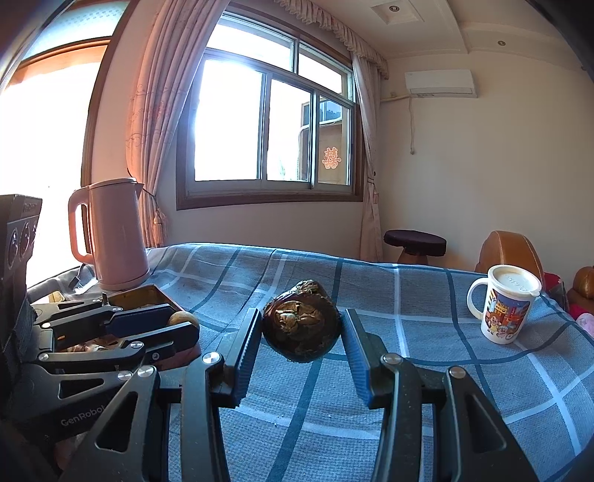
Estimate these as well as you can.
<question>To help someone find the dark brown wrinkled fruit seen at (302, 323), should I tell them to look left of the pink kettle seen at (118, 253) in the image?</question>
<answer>no</answer>
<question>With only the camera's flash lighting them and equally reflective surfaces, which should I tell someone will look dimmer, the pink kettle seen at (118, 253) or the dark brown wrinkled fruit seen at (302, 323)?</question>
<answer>the pink kettle</answer>
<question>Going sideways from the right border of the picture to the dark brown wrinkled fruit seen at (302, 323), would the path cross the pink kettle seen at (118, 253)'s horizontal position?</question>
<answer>no</answer>
